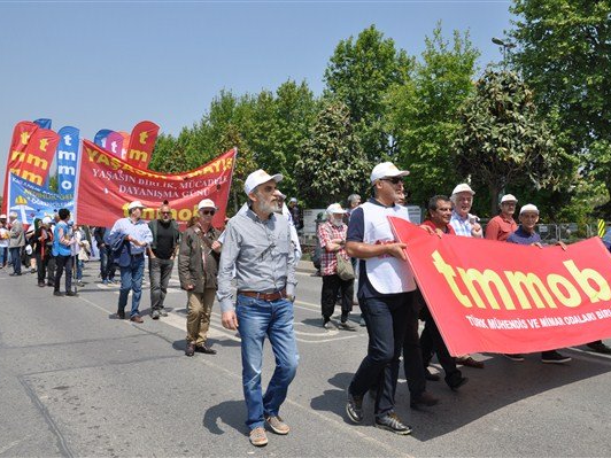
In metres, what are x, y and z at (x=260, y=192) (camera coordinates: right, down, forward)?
(-0.36, -0.29, 4.32)

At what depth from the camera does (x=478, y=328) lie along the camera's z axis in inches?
186

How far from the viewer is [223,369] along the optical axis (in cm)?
638

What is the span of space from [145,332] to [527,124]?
15172 mm

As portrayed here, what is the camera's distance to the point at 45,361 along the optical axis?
6878mm

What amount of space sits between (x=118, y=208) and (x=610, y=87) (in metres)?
20.0

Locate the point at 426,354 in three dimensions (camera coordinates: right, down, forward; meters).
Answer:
(1.29, 1.33, 5.80)

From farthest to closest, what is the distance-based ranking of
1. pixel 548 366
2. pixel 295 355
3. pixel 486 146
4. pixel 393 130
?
pixel 393 130 → pixel 486 146 → pixel 548 366 → pixel 295 355

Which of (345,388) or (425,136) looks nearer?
(345,388)

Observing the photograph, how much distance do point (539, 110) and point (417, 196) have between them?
11.5 m

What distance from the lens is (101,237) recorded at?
1684 centimetres

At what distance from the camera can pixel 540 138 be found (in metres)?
18.6

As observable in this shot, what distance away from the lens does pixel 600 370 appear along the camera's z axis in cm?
604

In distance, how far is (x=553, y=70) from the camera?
76.5ft

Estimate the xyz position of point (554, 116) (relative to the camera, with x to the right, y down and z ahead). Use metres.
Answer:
(9.97, -4.52, 21.73)

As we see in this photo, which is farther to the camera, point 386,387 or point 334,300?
point 334,300

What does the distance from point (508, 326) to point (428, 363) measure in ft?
3.78

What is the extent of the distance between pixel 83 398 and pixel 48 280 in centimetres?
1156

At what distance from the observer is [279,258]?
4.40 meters

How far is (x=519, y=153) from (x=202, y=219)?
14223 millimetres

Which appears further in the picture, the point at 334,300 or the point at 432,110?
the point at 432,110

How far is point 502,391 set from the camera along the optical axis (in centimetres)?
528

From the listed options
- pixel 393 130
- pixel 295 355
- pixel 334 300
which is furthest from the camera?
pixel 393 130
